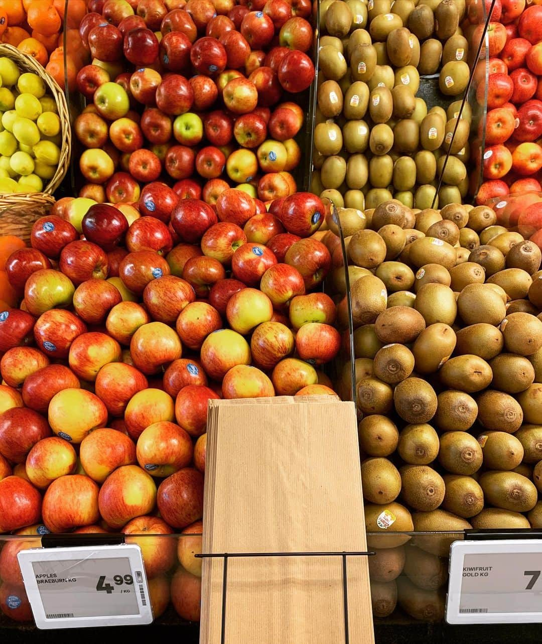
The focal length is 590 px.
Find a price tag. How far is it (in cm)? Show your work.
Pixel: (87, 586)
Opposite edges: (24, 580), (147, 591)
Size in pixels = sqrt((147 - 24)^2 + (591 - 580)^2) = 123 px
Real size ≈ 12.1 cm
Depth = focal length * real size / size in pixels = 590 * 12.1 / 123 = 58.0 cm
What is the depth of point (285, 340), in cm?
77.0
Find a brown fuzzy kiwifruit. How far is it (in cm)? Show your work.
Pixel: (399, 325)
Opposite edges: (375, 328), (425, 321)
Size in pixels = sqrt((425 - 375)^2 + (328 - 321)^2) = 50 px
Real size ≈ 6.2 cm
Depth = focal length * real size / size in pixels = 590 * 6.2 / 50 = 73.2 cm
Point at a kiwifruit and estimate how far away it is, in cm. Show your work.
Pixel: (508, 491)
Opposite edges: (478, 481), (536, 500)
Size in pixels = sqrt((536 - 478)^2 + (500 - 481)^2) = 61 px
Real size ≈ 6.8 cm
Depth = focal length * real size / size in pixels = 590 * 6.8 / 61 = 65.8 cm
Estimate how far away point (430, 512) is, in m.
0.67
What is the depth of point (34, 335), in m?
0.81
